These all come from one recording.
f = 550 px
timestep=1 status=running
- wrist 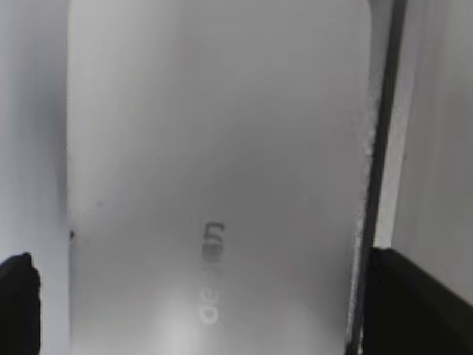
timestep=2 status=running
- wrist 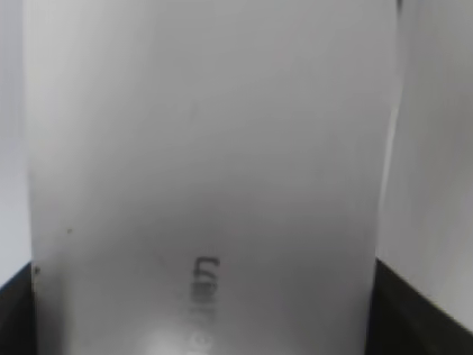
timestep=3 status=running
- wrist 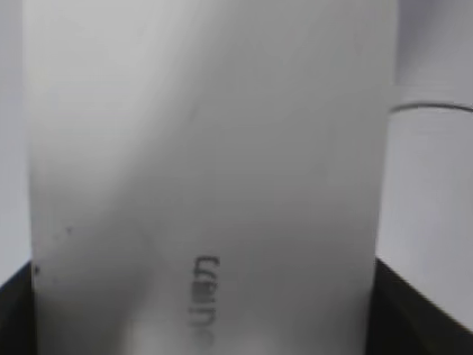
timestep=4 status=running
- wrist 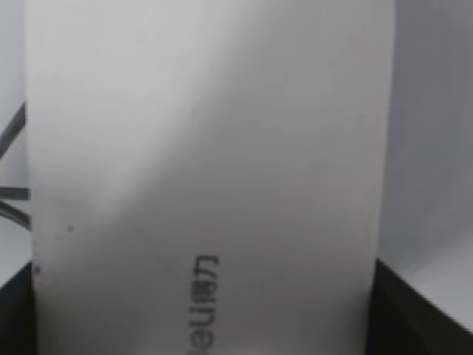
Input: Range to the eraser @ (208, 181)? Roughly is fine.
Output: 96 millimeters
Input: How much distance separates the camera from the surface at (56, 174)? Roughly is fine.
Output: 95 millimeters
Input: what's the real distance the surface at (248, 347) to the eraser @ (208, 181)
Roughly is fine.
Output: 32 millimeters
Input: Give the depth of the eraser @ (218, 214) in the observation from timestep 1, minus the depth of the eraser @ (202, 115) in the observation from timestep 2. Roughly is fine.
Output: 22 millimeters
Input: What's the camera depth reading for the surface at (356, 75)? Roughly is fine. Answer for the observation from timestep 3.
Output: 97 millimeters
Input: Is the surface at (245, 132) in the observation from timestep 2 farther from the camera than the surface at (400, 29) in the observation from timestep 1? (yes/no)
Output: no
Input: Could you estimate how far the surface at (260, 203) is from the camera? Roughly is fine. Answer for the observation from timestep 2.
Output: 100 millimeters
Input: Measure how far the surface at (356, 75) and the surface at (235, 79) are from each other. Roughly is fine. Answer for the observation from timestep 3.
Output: 21 millimeters
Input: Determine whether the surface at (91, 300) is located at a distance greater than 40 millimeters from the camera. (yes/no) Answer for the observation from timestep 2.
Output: yes
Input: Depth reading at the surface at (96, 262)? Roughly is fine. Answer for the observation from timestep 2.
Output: 97 millimeters
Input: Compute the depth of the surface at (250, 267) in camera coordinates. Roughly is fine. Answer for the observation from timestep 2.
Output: 102 millimeters
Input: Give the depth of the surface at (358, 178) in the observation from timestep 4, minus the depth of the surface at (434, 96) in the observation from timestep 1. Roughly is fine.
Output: -52 millimeters
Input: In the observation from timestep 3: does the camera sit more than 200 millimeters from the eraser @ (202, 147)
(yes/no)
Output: no
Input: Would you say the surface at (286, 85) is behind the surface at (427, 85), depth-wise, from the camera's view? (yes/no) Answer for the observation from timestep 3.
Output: no
